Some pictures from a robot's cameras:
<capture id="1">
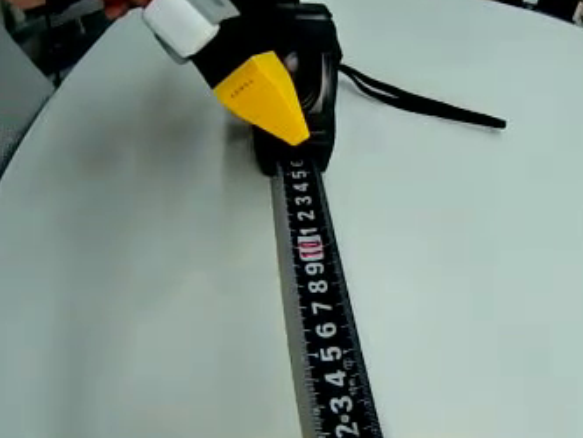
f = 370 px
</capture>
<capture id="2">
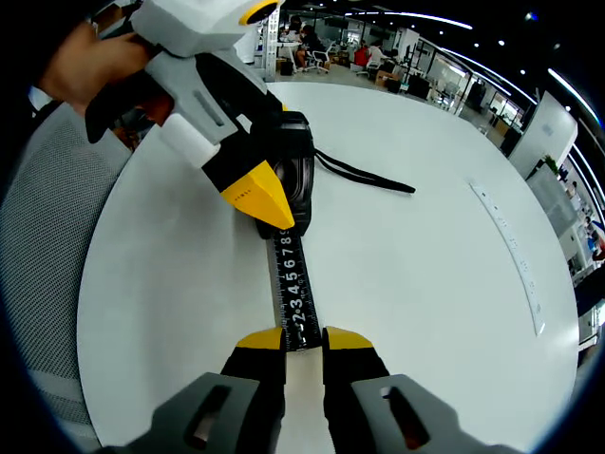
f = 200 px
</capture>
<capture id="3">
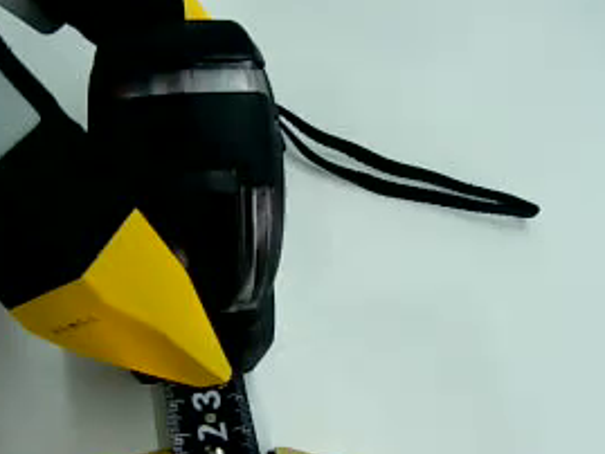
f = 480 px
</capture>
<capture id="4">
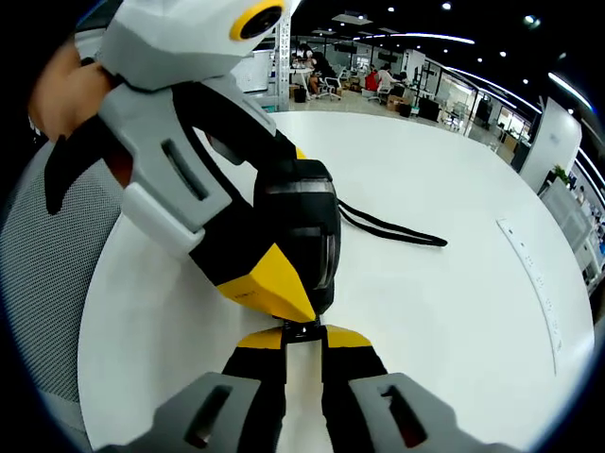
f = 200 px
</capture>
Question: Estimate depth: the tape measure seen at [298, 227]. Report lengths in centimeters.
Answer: Roughly 8.7 centimeters.

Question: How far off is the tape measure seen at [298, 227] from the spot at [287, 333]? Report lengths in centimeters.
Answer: Roughly 6.9 centimeters.

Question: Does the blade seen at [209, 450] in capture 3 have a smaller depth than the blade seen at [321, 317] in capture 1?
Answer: Yes.

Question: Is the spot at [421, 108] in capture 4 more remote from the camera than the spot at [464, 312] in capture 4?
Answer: Yes.

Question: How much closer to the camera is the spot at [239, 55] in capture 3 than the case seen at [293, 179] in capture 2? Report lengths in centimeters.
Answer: 2.6 centimeters.

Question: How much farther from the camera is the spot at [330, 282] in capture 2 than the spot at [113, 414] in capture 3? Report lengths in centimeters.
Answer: 2.2 centimeters.

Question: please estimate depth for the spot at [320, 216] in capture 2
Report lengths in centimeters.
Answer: Roughly 18.2 centimeters.

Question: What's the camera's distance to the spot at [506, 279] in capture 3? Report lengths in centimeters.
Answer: Roughly 18.2 centimeters.

